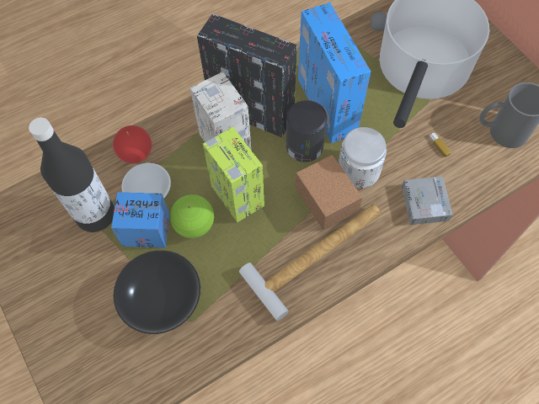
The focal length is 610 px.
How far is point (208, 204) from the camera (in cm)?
110.2
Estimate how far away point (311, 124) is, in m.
1.109
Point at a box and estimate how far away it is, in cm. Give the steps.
Pixel: (426, 200)
Edge pixels: (424, 177), (429, 222)
Size in pixels = sqrt((429 - 424)**2 + (222 - 177)**2) = 45 px
Actual size ~ 8.6 cm
Depth = focal length * actual size / size in pixels = 610 * 8.6 / 45 = 116.6 cm
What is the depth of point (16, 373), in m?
1.916
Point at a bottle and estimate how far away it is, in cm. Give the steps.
Pixel: (72, 179)
Edge pixels: (51, 187), (88, 160)
Size in pixels = sqrt((88 - 51)**2 + (187 - 160)**2) = 46 px
Actual size ~ 7.3 cm
Depth = focal length * actual size / size in pixels = 610 * 7.3 / 46 = 96.8 cm
